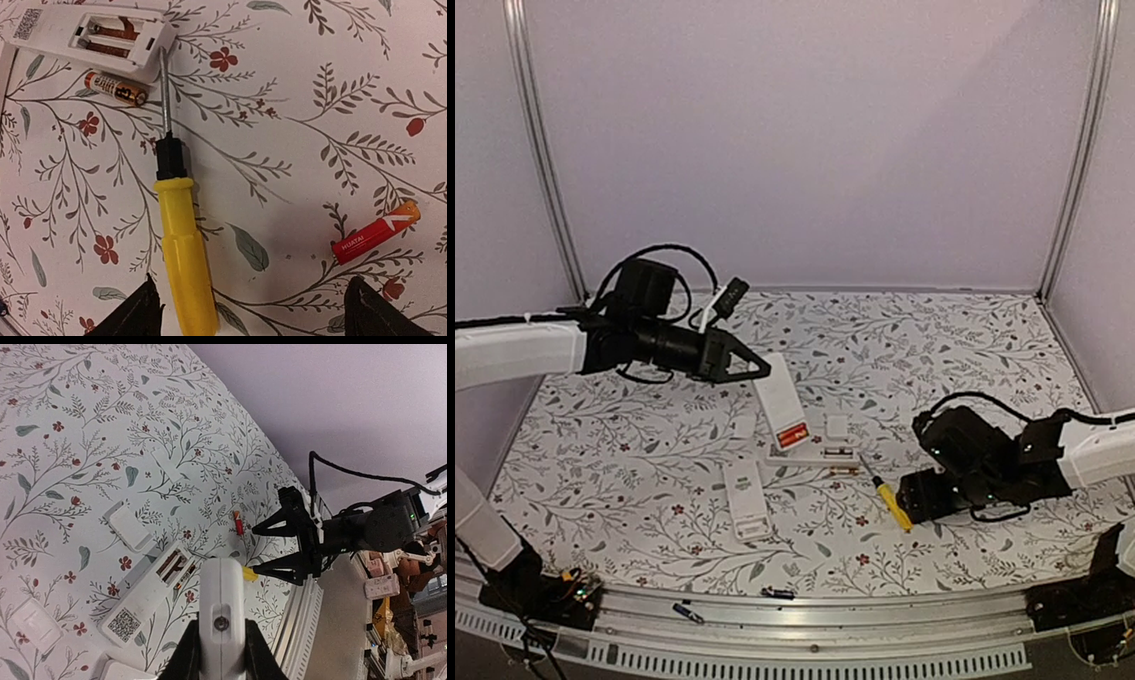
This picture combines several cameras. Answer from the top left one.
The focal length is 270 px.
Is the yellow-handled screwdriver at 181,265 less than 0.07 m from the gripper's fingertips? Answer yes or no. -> yes
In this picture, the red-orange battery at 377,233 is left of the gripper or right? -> right
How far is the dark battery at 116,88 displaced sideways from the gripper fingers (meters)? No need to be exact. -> left 0.07 m
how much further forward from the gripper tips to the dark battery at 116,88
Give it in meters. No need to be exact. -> around 0.07 m
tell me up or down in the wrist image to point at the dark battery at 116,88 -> up
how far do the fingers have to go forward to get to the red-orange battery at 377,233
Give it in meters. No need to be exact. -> around 0.02 m
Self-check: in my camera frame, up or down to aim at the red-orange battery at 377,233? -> up
